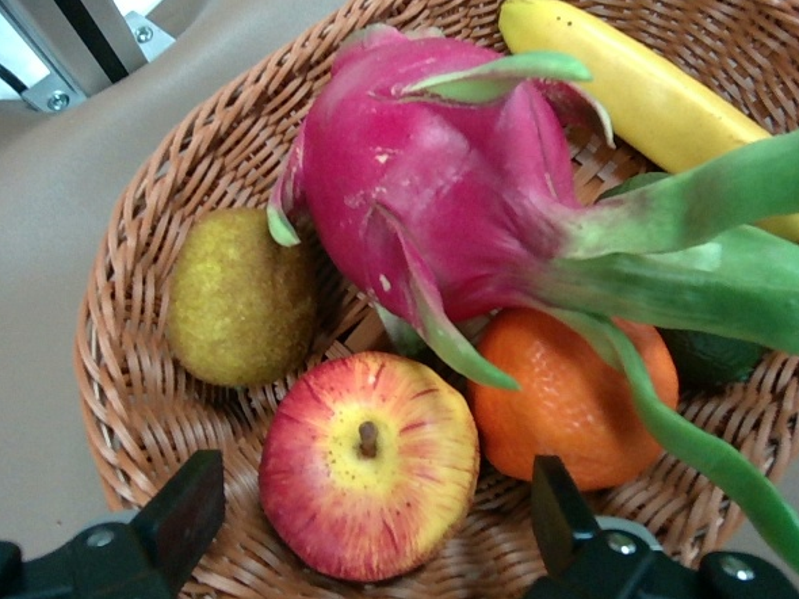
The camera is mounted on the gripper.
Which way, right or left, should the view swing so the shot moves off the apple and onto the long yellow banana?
right
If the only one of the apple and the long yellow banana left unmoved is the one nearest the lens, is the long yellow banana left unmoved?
no
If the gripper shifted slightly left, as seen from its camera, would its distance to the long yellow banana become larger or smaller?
larger
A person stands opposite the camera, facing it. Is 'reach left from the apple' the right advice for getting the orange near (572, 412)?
yes
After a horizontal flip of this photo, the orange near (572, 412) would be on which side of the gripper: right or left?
left
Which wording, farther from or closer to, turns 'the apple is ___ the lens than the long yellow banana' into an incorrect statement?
farther from
